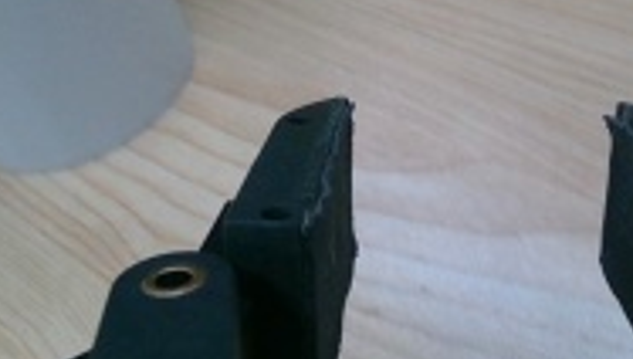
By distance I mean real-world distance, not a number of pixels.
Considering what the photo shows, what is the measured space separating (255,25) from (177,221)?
0.082 meters

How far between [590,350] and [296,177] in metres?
0.112

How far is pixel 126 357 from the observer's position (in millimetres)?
64

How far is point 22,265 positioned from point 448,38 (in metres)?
0.144

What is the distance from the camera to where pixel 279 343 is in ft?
0.263

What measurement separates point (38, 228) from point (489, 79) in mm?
141

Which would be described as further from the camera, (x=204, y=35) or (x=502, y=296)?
(x=204, y=35)

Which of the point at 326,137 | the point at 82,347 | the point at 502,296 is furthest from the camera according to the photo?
the point at 82,347

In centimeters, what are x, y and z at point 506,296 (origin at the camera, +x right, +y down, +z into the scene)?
(4.7, 2.9, 17.9)

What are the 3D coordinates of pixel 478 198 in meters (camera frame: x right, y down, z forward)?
(0.045, 0.005, 0.198)

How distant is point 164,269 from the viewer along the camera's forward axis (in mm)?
76

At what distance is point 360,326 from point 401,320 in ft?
0.033

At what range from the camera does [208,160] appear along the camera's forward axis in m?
0.230

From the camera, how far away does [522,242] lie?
187 millimetres

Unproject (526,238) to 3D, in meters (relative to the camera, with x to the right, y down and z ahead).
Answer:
(0.055, 0.015, 0.187)

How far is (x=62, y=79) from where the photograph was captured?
21.7 cm

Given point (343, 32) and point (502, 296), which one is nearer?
point (502, 296)

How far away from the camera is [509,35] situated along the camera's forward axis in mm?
233

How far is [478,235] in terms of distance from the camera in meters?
0.191

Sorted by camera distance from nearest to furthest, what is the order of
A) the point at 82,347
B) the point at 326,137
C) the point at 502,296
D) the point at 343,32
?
the point at 326,137 < the point at 502,296 < the point at 82,347 < the point at 343,32

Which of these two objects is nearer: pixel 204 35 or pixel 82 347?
pixel 82 347

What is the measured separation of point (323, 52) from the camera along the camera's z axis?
248 millimetres

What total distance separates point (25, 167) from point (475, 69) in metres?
0.143
